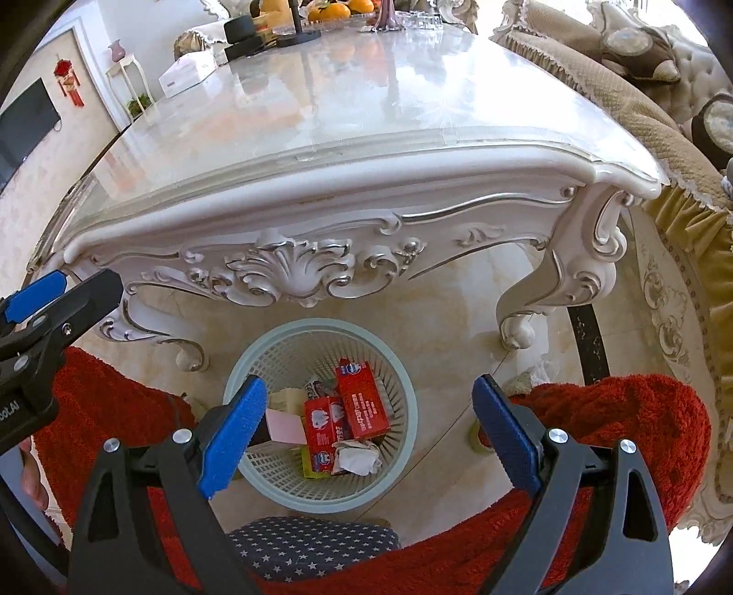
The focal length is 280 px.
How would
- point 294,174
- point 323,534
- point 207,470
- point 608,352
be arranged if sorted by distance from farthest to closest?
1. point 608,352
2. point 323,534
3. point 294,174
4. point 207,470

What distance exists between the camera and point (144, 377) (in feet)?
1.85

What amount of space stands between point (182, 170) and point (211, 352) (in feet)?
1.79

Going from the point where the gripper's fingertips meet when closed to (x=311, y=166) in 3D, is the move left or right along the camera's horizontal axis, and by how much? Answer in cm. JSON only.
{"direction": "left", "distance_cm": 3.4}

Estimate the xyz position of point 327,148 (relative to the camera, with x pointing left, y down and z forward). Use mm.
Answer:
(24, -86, 141)

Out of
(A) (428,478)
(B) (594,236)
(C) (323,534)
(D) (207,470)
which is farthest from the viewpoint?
(A) (428,478)

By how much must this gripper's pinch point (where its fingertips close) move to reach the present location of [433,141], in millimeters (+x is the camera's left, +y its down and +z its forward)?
(-35, -128, 10)

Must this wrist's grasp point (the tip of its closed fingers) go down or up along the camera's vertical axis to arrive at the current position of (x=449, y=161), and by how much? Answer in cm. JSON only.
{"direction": "up", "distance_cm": 11.6}

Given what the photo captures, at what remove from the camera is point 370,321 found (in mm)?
595

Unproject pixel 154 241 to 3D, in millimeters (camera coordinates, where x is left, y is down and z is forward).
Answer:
(204, -56, 205)

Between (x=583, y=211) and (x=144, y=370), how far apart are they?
95.1 centimetres

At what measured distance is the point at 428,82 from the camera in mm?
191

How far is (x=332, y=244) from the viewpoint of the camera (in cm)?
23.8

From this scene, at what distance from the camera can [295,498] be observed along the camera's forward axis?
26.9cm

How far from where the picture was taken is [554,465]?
0.05 meters

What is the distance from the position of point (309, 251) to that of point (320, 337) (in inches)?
6.75

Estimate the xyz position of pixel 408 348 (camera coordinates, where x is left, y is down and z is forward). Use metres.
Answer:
(-0.080, 0.096, 0.563)

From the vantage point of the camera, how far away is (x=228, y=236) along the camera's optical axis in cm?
21.0

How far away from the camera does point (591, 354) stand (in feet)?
1.67

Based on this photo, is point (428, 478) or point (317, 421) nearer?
point (317, 421)

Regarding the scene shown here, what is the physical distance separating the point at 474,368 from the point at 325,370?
0.30 meters

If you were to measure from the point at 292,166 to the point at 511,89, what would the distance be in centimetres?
22.6

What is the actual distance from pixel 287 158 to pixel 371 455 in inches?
12.09

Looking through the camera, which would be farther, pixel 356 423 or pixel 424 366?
pixel 424 366

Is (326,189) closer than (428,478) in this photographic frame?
Yes

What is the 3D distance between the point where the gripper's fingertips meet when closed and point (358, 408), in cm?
23.1

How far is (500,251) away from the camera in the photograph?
2.155 ft
